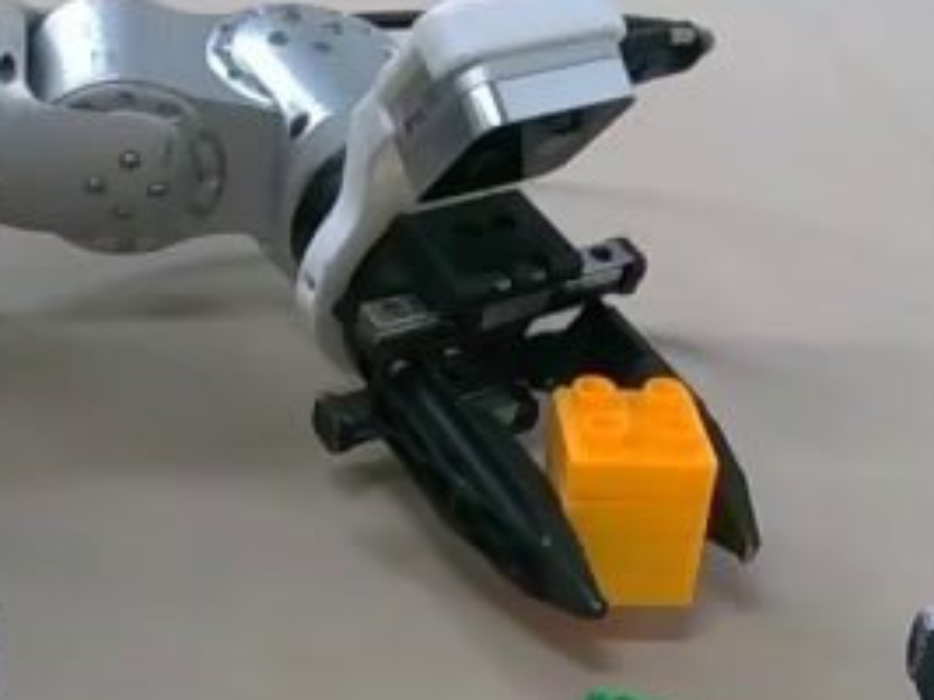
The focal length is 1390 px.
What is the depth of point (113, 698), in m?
0.295
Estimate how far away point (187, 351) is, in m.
0.389
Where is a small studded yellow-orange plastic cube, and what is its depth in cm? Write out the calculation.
Pixel: (634, 467)
Endpoints: (634, 393), (634, 603)
Size in pixels = 603 - 393 = 210 px
True size ~ 4.7 cm
Depth = focal length * true size / size in pixels = 1390 * 4.7 / 210 = 31.1 cm
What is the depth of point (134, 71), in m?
0.345
